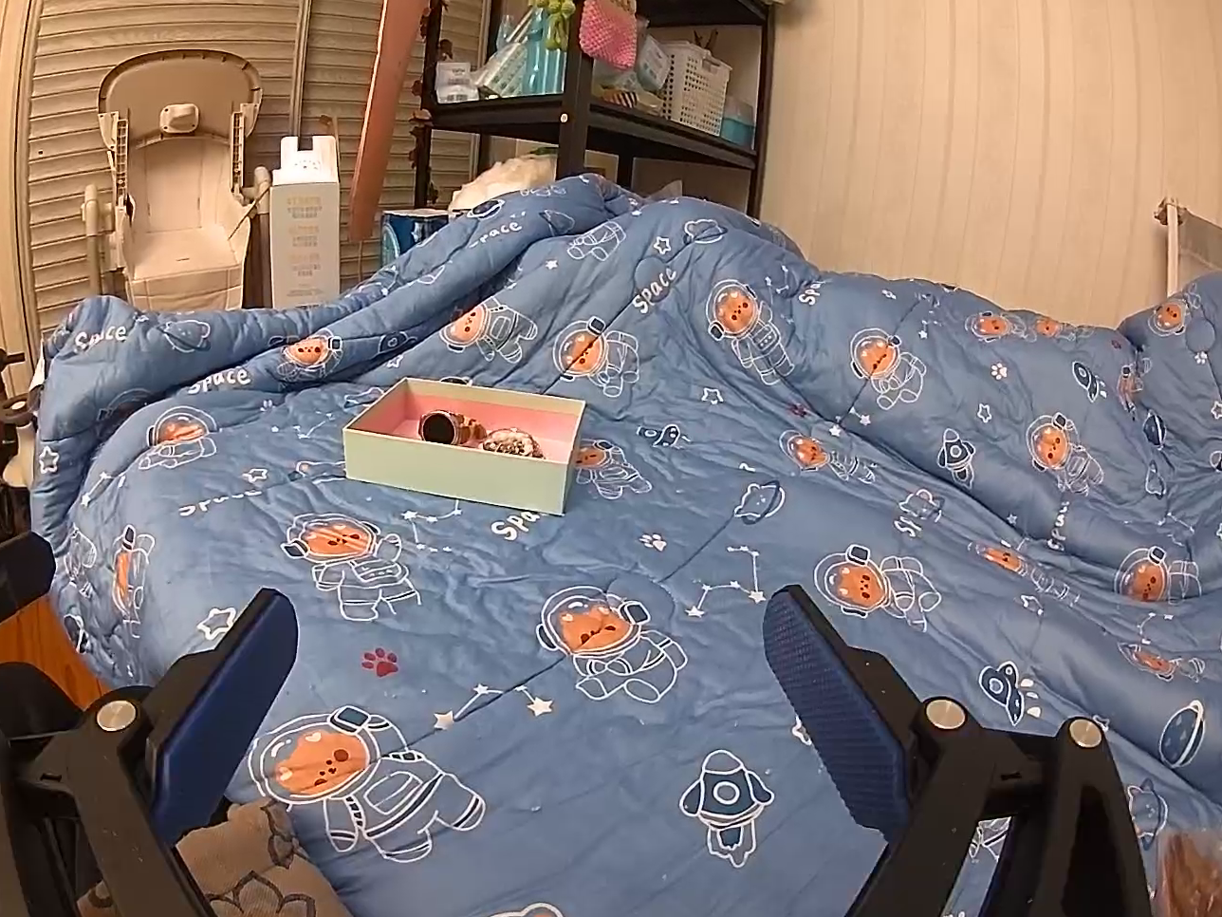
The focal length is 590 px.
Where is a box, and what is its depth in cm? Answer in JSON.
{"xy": [383, 450], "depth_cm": 49.2}
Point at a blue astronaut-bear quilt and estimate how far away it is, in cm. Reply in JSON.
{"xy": [536, 746], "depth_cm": 26.6}
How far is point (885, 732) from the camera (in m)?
0.064
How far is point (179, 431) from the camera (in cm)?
51.7
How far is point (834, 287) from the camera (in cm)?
68.4
